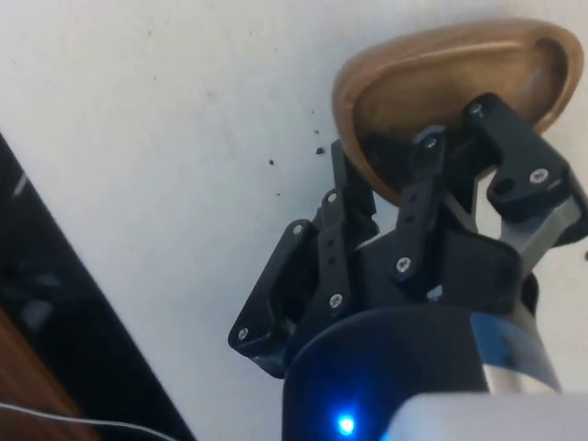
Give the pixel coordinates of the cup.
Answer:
(441, 77)

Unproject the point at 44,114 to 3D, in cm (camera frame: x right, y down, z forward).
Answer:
(-16.3, -7.5, 36.6)

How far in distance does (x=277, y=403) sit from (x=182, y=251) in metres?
0.178

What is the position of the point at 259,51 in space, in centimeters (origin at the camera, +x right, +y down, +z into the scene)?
(-2.0, -9.5, 29.8)

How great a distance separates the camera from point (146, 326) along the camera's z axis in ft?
1.581

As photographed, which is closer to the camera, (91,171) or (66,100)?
(66,100)

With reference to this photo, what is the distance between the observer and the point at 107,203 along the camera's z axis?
0.401m

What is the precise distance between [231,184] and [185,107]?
0.184 ft

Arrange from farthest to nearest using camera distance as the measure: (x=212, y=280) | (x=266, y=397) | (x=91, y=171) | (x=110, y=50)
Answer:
(x=266, y=397) → (x=212, y=280) → (x=91, y=171) → (x=110, y=50)

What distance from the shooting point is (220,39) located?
0.300 metres

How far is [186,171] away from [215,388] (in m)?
0.236

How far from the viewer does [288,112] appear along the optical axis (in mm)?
315

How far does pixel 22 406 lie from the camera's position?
714 millimetres

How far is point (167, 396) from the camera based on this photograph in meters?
0.547

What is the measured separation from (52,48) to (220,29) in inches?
4.32

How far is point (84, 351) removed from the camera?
0.611 metres

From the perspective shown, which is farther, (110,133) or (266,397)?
(266,397)

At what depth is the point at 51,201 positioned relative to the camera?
417mm
